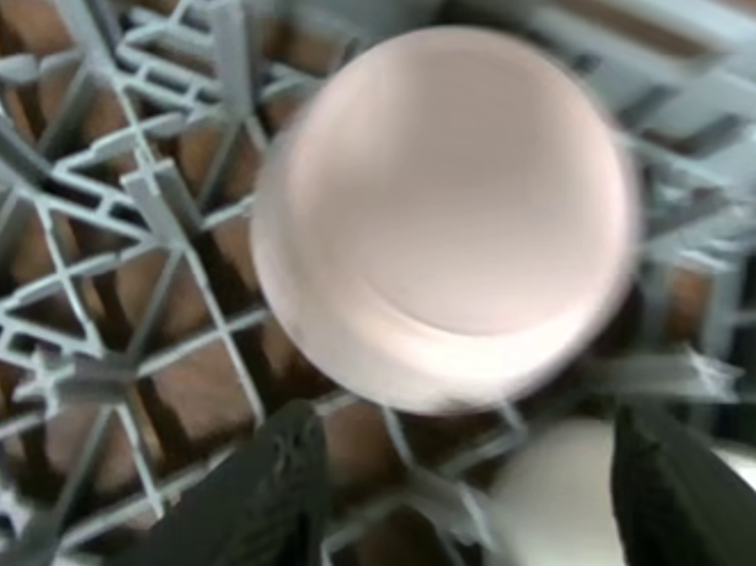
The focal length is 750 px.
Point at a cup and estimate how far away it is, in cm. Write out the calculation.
Position in the image: (446, 215)
Edge pixels: (310, 360), (581, 88)
Size in the image = sqrt((581 - 310)**2 + (360 - 88)**2) = 384 px
Real size ~ 10.9 cm
Distance from the camera = focal length * real size / size in the image = 750 * 10.9 / 384 = 21.3 cm
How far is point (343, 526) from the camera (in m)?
0.250
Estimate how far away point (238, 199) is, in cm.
26.7
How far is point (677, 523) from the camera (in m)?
0.069
